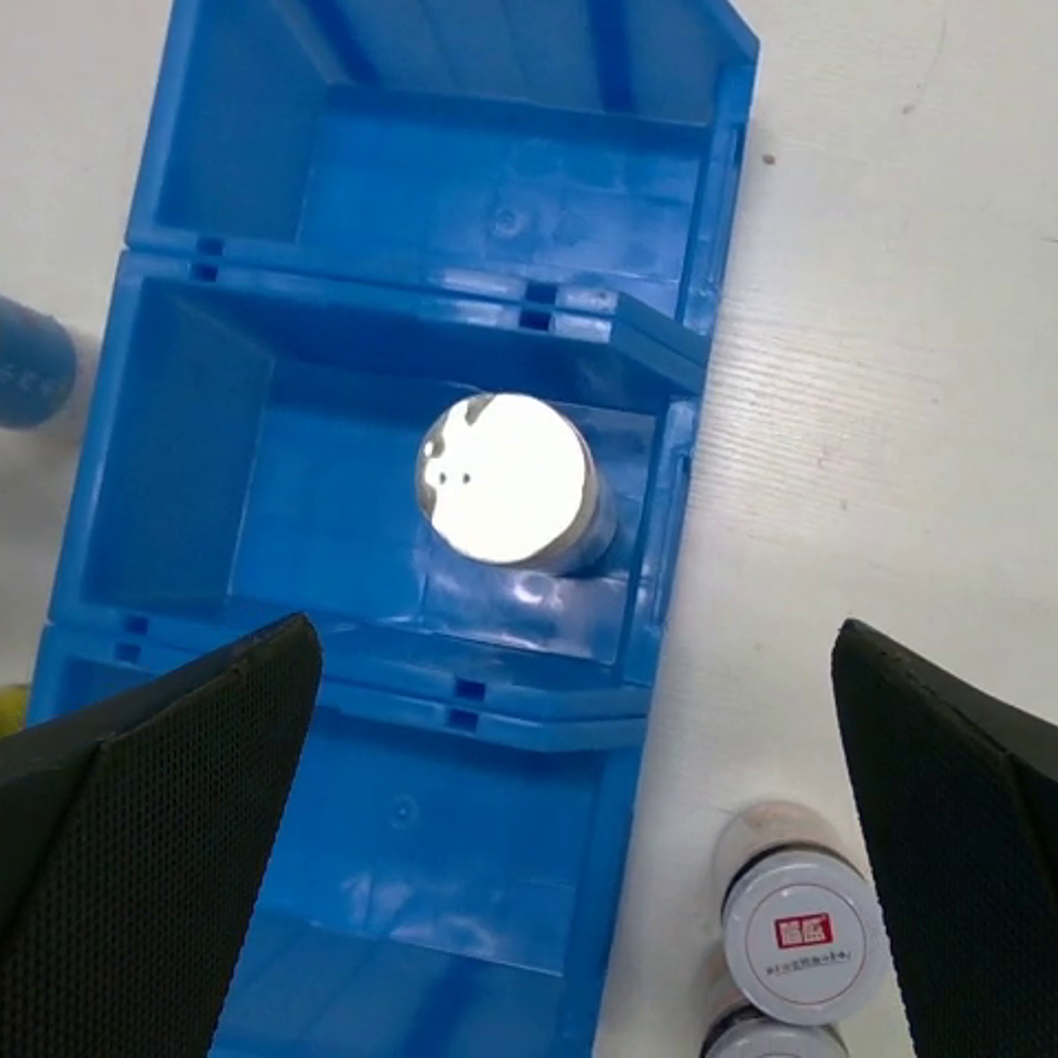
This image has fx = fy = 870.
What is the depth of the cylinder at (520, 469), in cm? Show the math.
Actual span ≈ 5.5 cm
Opposite edges: (506, 564), (531, 397)
Span in the image = √((531 - 506)² + (564 - 397)²) = 169 px
Distance from the camera = focal length × actual span / span in the image = 870 × 5.5 / 169 = 28.3 cm
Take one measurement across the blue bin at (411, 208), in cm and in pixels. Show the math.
Actual span ≈ 24.1 cm
Opposite edges: (83, 462), (674, 563)
Span in the image = √((674 - 83)² + (563 - 462)²) = 600 px
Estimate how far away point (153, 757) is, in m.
0.096
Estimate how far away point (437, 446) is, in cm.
28.3
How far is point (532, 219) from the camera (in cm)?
44.2
